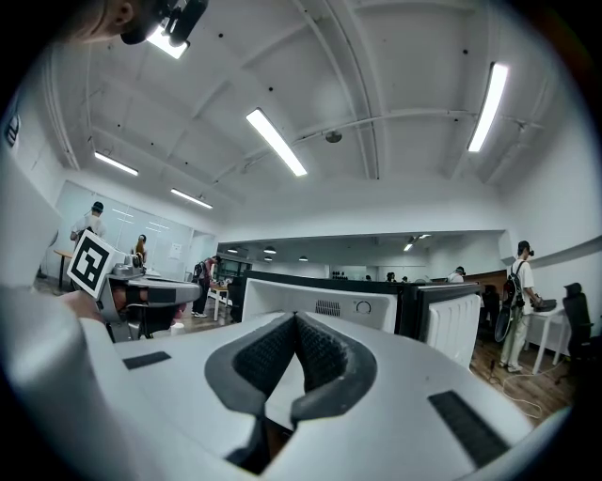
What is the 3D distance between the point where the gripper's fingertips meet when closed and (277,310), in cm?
45.0

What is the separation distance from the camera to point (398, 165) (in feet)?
7.443

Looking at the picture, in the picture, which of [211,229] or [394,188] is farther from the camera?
[211,229]

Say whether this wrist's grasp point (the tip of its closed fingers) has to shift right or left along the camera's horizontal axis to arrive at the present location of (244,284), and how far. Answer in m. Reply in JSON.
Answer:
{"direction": "left", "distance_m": 0.155}

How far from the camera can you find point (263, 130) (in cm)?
138.2

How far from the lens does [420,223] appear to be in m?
2.107

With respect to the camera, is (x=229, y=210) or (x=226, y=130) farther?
(x=229, y=210)

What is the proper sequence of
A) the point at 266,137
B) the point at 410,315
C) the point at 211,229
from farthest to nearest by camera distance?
the point at 211,229 > the point at 266,137 > the point at 410,315

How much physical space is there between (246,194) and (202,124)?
8.128 feet

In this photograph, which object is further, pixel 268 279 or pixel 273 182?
pixel 273 182

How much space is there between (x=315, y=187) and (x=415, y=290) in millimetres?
3443

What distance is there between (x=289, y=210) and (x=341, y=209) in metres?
1.344

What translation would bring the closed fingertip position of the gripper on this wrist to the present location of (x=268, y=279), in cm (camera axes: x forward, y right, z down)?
(25.0, -7.1, 4.7)

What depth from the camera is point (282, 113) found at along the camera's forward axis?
1.790 m

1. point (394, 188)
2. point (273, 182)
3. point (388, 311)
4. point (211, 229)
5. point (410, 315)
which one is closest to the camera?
point (410, 315)

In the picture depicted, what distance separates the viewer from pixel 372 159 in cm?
222.5

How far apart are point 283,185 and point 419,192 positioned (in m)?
3.173

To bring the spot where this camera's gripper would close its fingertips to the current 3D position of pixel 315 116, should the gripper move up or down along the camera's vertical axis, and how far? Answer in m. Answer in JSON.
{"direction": "up", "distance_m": 1.999}

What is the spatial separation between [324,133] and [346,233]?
1844mm

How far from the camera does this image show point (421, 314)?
0.155 metres

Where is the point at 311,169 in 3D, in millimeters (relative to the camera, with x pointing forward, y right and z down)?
(2933, 287, -1576)

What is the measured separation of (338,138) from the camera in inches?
56.15

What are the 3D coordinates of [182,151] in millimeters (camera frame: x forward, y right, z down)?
(2561, -2830, -2189)

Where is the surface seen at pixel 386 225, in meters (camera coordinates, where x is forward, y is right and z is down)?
(2.422, 1.638, -0.284)

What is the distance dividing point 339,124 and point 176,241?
522.3cm

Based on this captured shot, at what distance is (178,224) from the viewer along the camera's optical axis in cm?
374.5

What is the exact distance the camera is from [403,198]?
2313 millimetres
